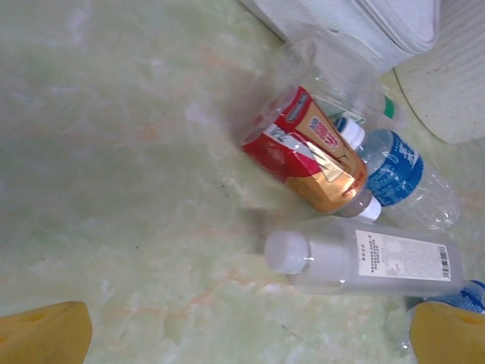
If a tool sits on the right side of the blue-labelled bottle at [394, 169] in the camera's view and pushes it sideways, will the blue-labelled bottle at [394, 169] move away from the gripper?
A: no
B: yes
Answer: A: no
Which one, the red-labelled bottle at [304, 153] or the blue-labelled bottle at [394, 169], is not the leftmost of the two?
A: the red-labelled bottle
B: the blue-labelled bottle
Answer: B: the blue-labelled bottle
